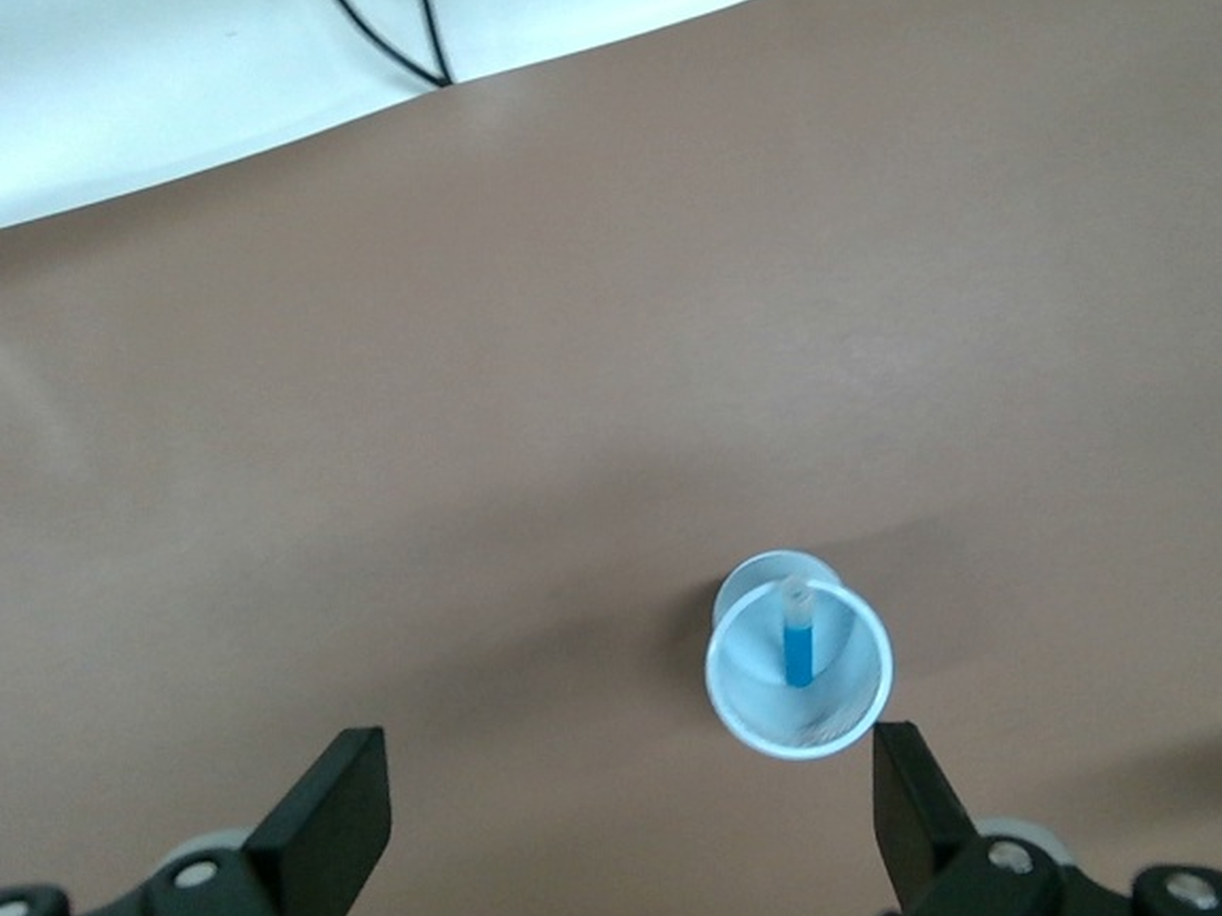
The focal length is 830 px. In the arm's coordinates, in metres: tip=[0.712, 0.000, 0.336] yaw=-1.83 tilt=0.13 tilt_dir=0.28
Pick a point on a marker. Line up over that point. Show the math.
Marker: at (800, 645)
Spot straight below the gripper: (700, 532)
Gap right in the picture: about 0.054 m
Gap up in the picture: about -0.052 m
Picture right, in the arm's axes = (cos(yaw), sin(yaw)) = (cos(-1.83), sin(-1.83)) = (-0.256, -0.967)
Picture up, in the arm's axes = (-sin(yaw), cos(yaw)) = (0.967, -0.256)
Move = gap right * picture right + gap up * picture up = 0.054 * (-0.256, -0.967) + (-0.052) * (0.967, -0.256) = (-0.064, -0.039) m
Target = tip + move = (0.712, 0.000) + (-0.064, -0.039) = (0.648, -0.039) m
Distance to move = sqrt((-0.064)^2 + (-0.039)^2) = 0.075 m
Lined up before the move (within 0.02 m)? 0.075 >= 0.02, so no
